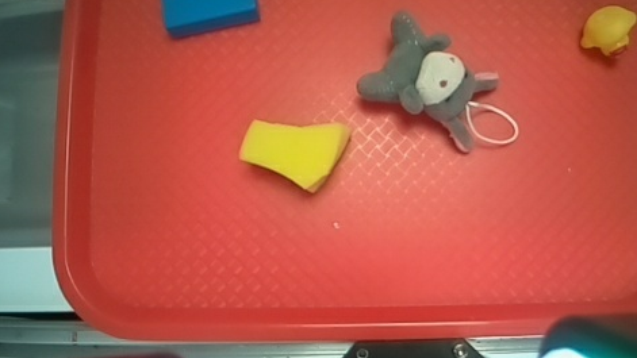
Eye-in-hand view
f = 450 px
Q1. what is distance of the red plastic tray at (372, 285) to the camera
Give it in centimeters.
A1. about 29 centimeters

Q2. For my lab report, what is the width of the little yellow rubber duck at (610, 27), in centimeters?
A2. about 3 centimeters

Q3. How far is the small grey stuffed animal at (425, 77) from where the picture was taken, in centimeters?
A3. about 28 centimeters

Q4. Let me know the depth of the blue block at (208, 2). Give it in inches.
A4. about 11 inches

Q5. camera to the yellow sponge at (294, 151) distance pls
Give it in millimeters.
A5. about 281 millimeters

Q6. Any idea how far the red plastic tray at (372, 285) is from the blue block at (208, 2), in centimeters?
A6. about 22 centimeters

